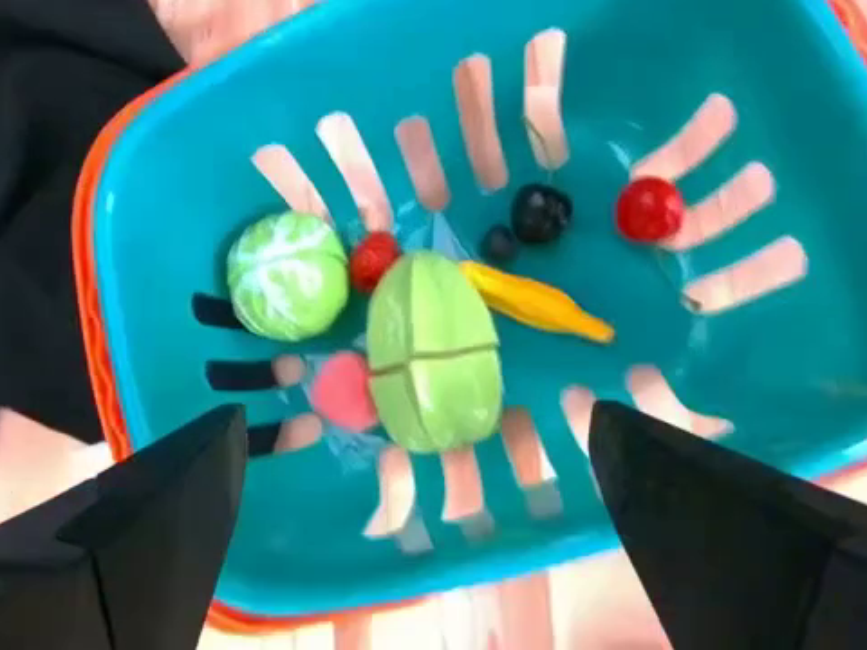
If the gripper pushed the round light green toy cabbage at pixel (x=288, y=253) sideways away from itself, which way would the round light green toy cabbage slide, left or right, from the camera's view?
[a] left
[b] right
[a] left
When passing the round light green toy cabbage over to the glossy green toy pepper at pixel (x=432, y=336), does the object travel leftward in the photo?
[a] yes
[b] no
[b] no
